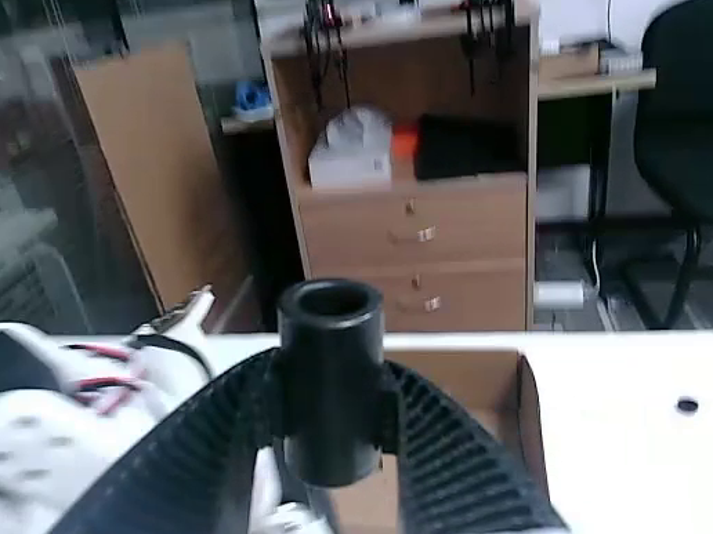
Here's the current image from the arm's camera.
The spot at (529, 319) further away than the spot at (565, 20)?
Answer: No
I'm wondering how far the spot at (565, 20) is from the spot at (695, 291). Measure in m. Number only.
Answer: 1.07
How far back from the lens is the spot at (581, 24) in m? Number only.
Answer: 2.25
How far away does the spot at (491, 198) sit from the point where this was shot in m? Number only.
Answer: 1.41
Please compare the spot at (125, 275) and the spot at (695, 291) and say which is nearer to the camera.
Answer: spot at (125, 275)
